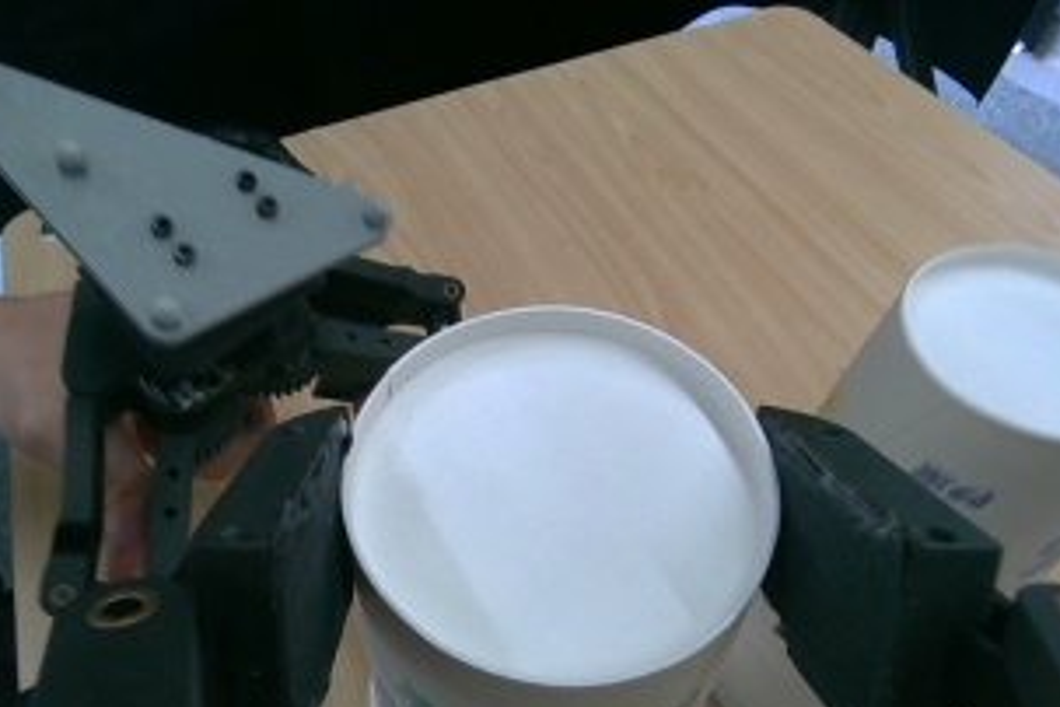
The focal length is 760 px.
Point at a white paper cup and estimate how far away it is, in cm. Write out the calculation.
Position in the image: (561, 498)
Opposite edges: (362, 574), (760, 574)
Apparent size = 760 - 362 = 398 px
Actual size ≈ 4.4 cm
Distance from the camera = focal length * actual size / apparent size = 760 * 4.4 / 398 = 8.4 cm
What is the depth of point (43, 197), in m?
0.146
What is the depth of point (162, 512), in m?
0.191
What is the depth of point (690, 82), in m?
0.532
